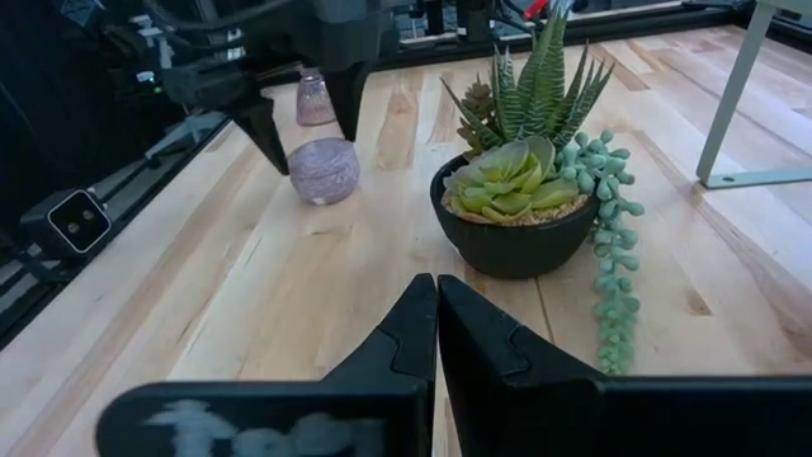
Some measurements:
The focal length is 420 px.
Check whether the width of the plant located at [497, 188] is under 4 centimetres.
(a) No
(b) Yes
a

